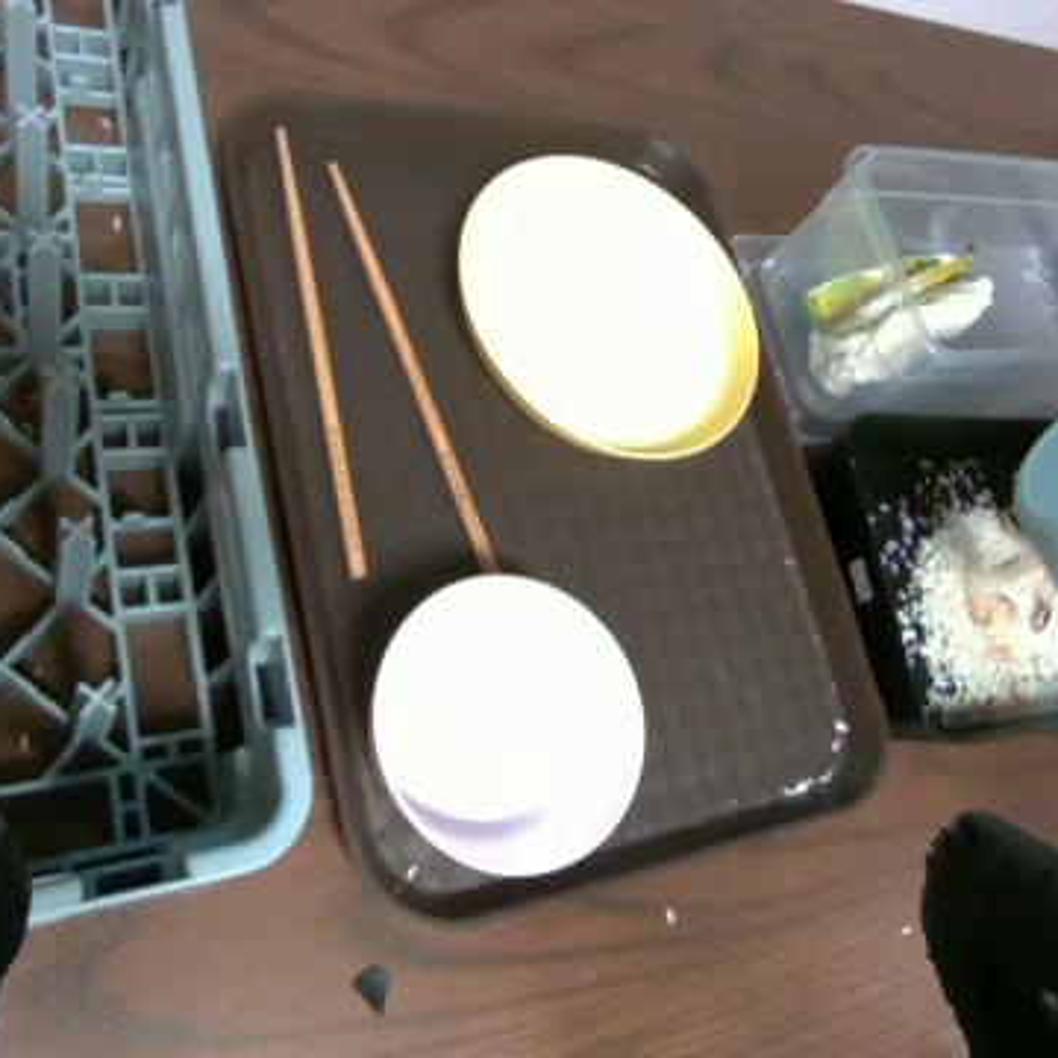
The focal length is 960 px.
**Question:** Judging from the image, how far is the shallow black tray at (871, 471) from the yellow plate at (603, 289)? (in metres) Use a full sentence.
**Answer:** The vector from the shallow black tray at (871, 471) to the yellow plate at (603, 289) has a length of 0.199 meters.

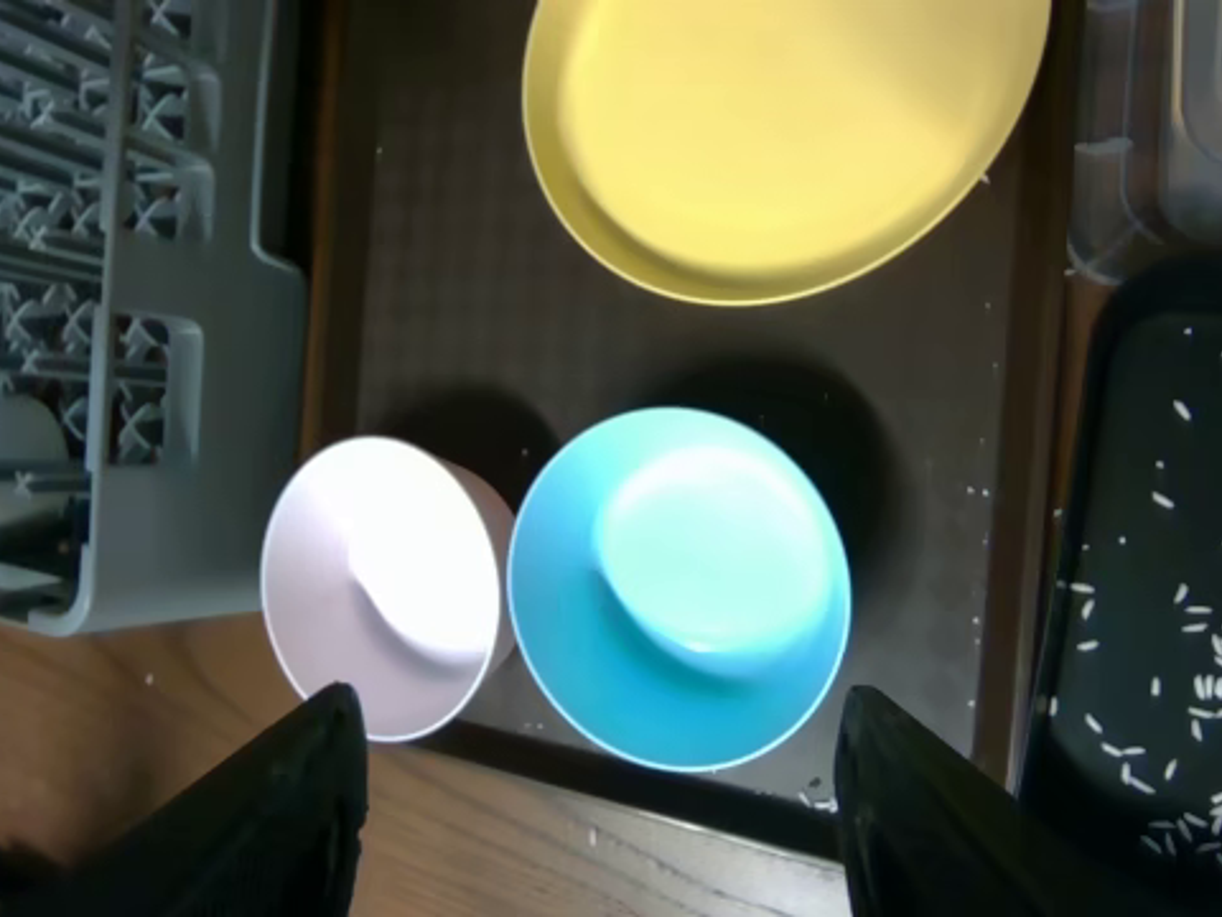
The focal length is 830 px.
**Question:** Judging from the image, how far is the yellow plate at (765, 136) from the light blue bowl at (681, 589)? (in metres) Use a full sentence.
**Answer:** The vector from the yellow plate at (765, 136) to the light blue bowl at (681, 589) has a length of 0.172 meters.

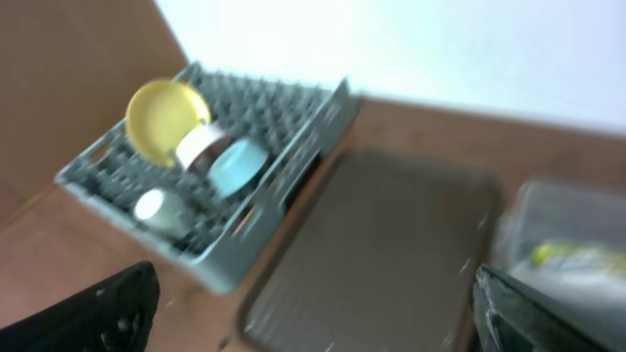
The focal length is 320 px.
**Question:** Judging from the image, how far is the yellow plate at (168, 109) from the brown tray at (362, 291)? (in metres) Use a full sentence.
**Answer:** The vector from the yellow plate at (168, 109) to the brown tray at (362, 291) has a length of 0.557 meters.

